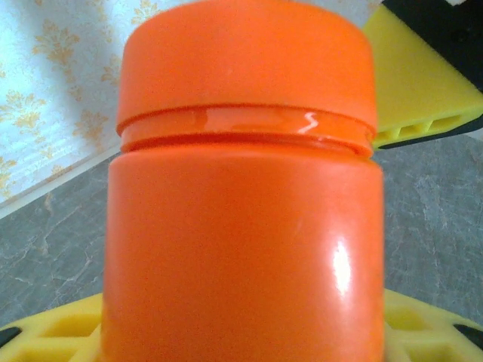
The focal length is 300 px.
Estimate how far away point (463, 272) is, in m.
0.337
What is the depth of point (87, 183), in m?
0.425
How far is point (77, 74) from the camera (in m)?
0.411
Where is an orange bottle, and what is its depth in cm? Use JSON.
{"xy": [244, 243], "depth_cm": 4.7}
